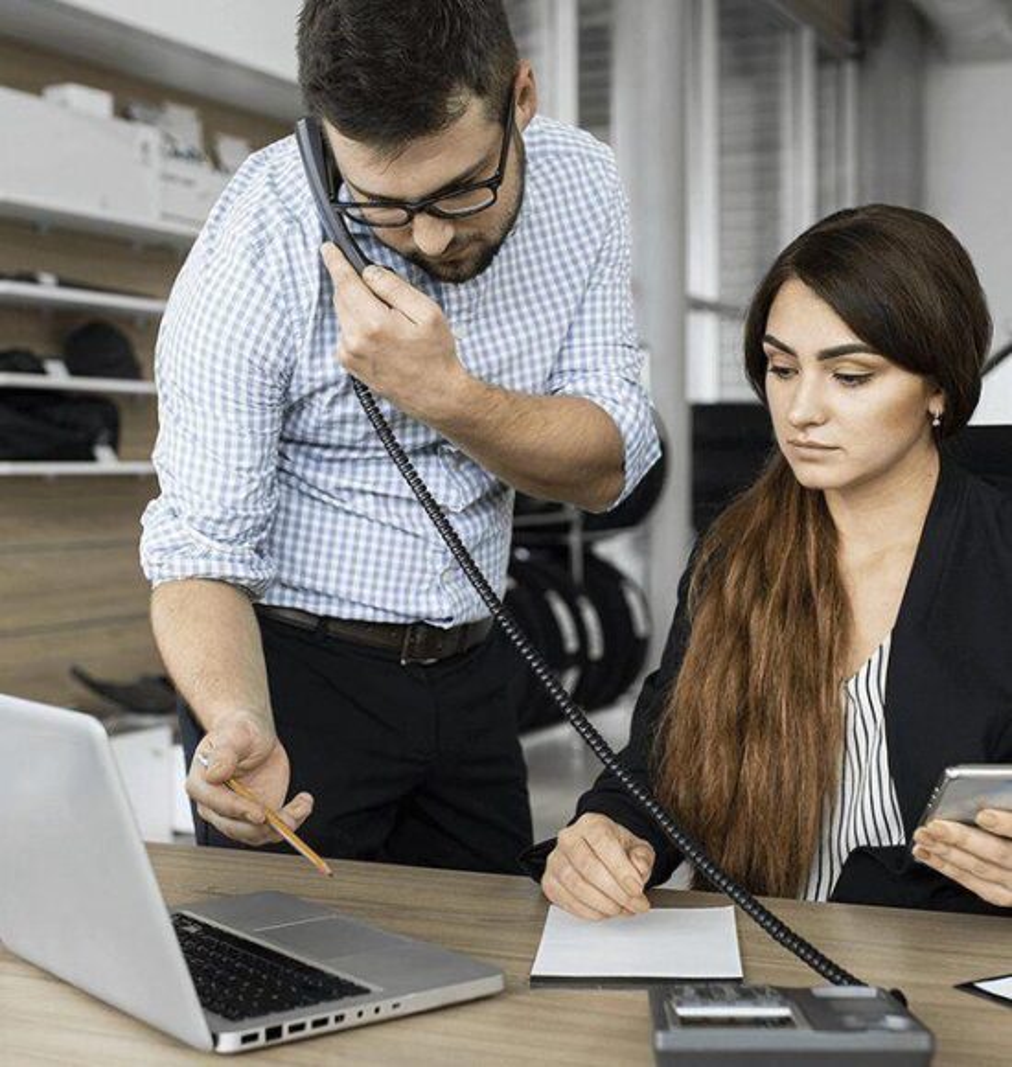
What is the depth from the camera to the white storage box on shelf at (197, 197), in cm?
469.9
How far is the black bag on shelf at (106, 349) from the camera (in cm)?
452.0
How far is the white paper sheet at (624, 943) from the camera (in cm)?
131.2
